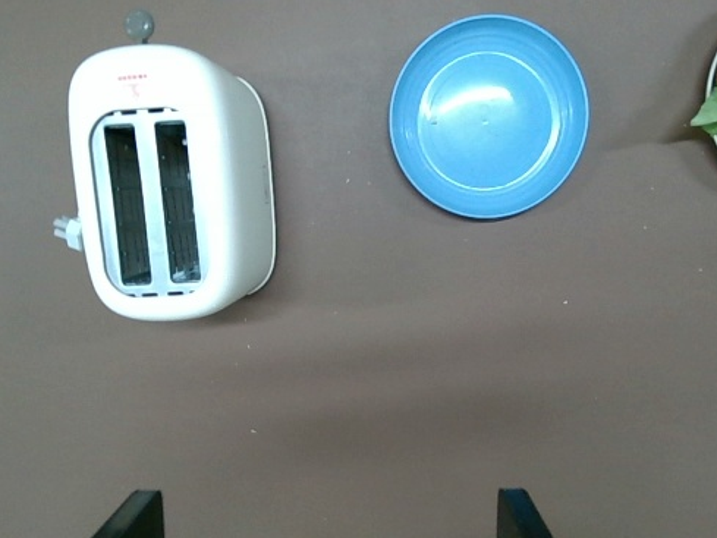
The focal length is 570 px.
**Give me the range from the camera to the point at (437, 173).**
59.3 cm

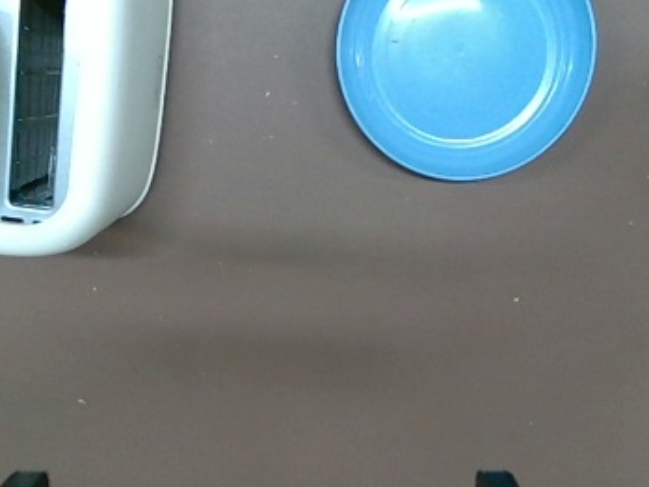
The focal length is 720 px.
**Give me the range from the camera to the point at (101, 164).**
41.5 cm

